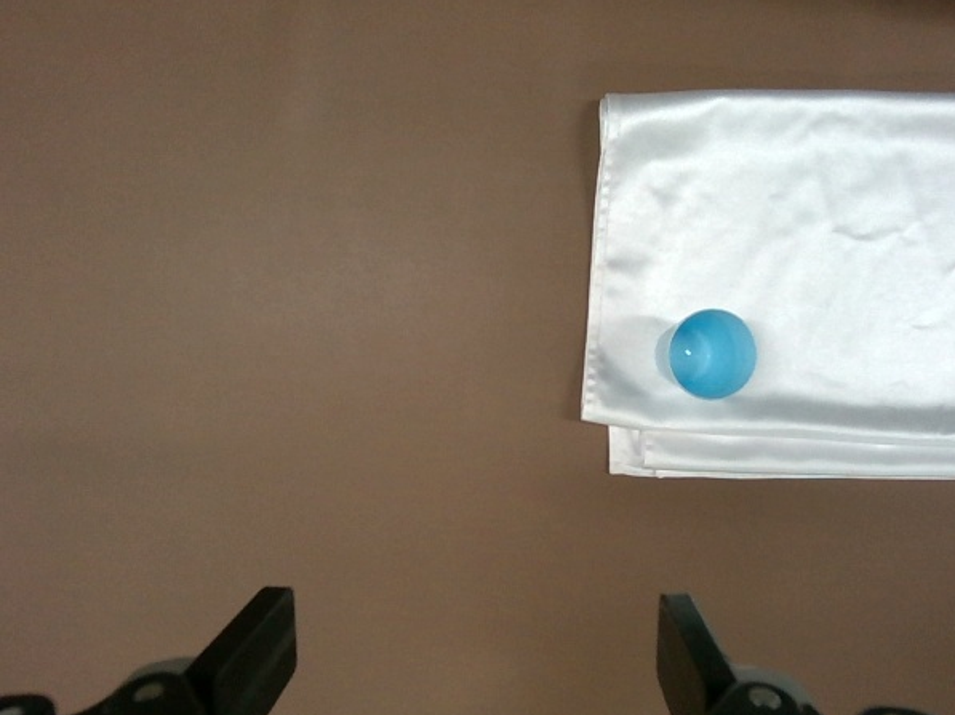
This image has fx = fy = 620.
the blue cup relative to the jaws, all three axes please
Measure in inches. Right by 6.9 inches / up by 2.4 inches / forward by 14.6 inches
